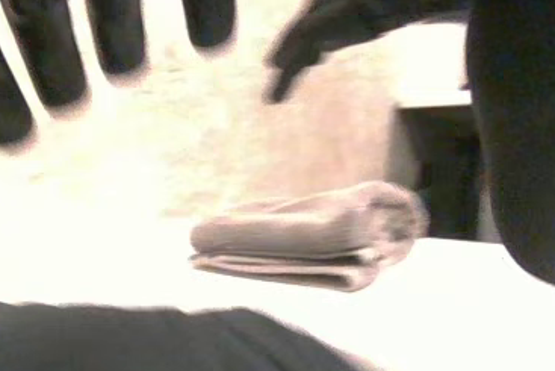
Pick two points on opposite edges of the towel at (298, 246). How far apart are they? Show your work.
Actual size ≈ 25.3 cm
Edges: (193, 264), (427, 225)
Size in pixels = √((427 − 193)² + (264 − 225)²) = 237 px
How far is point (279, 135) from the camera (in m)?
1.256
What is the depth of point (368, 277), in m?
0.565
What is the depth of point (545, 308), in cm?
48.4
